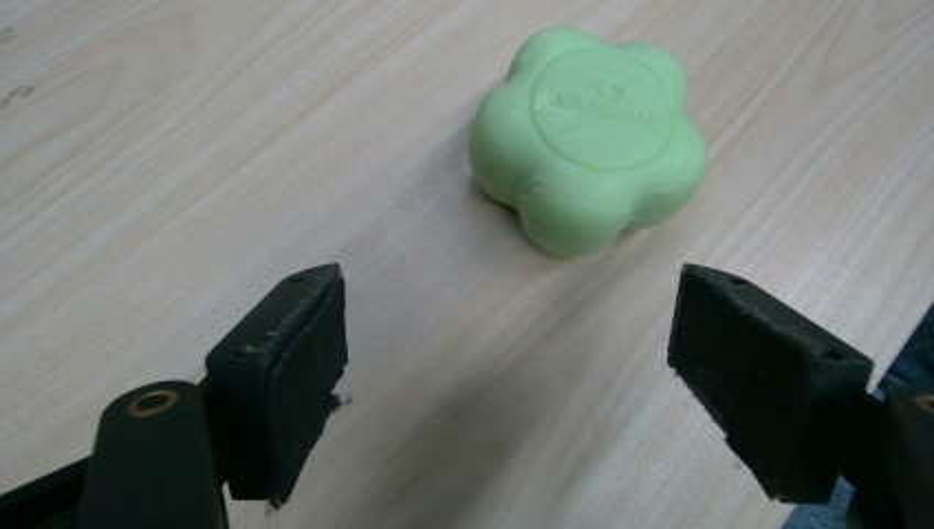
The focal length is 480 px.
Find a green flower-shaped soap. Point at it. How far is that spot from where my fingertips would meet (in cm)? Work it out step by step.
Where the fingertips would meet: pixel (507, 296), depth: about 11.4 cm
Green flower-shaped soap: pixel (589, 150), depth: about 12.2 cm
Forward = object depth - fingertip depth = 12.2 - 11.4 = 0.8 cm
Right of the fingertips: about 2.2 cm
Down from the fingertips: about -3.6 cm
Total distance = sqrt(forward^2 + right^2 + down^2) = sqrt(0.8^2 + 2.2^2 + (-3.6)^2) = 4.3 cm
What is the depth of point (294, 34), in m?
0.172
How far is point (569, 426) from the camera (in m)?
0.137
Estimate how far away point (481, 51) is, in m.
0.172
